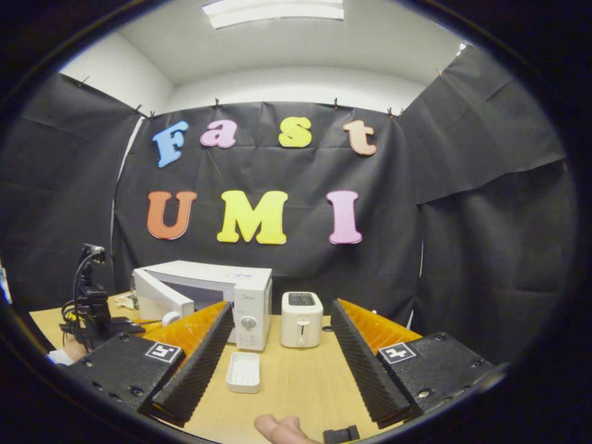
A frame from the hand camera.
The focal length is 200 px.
Query: 20 centimeters: is the ribbed white tray seen at (243,372) farther than that from the camera? Answer yes or no.
Result: yes
Query: Camera-to-point at (400,99) range?
Result: about 122.1 centimeters
Query: Find the distance between the point at (375,174) and the camera.
Result: about 97.1 centimeters
Query: What depth would a depth sensor at the camera report for the point at (219,105)?
Result: about 105.3 centimeters
Query: What's nearer the camera in this picture, the point at (251,129) or the point at (393,233)?
Result: the point at (393,233)
Query: Camera distance of the point at (411,248)?
Result: about 88.6 centimeters
Query: Length of the straight line joining the ribbed white tray seen at (243,372) and the point at (251,129)?
Result: about 129.4 centimeters
